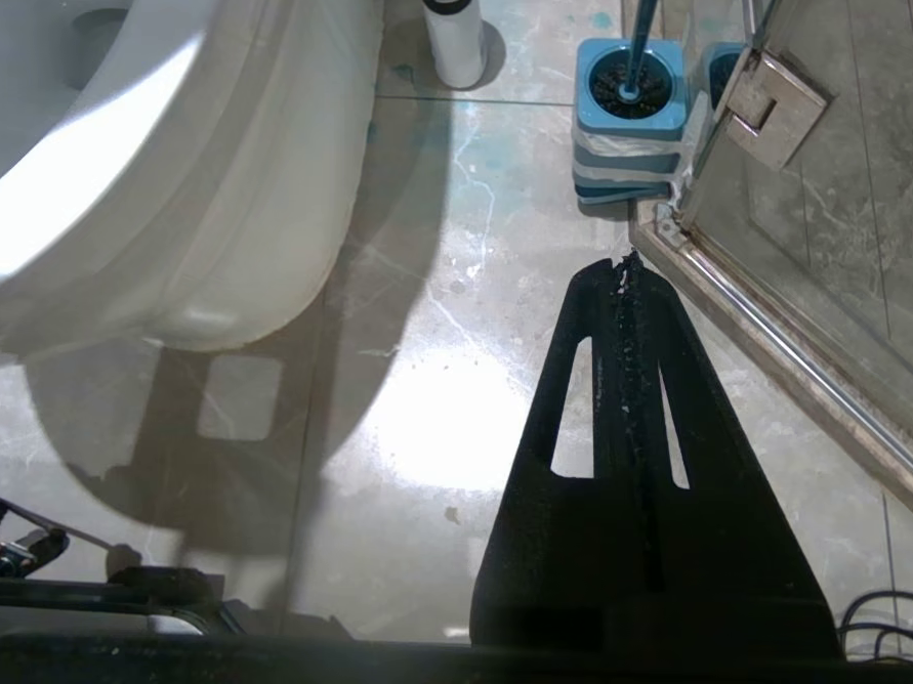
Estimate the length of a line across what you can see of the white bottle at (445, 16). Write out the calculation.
Real size ≈ 5.6 cm
Edge pixels: (425, 19), (480, 12)
Size in the image = √((480 − 425)² + (19 − 12)²) = 55 px
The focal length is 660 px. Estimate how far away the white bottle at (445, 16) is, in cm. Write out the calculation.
Distance = focal length × real size / size in the image = 660 × 5.6 / 55 = 67.2 cm
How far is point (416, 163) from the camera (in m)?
0.751
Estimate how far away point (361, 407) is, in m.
0.667
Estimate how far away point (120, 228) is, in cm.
27.1
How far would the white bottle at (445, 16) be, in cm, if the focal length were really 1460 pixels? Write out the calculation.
Distance = focal length × real size / size in the image = 1460 × 5.6 / 55 = 148.7 cm
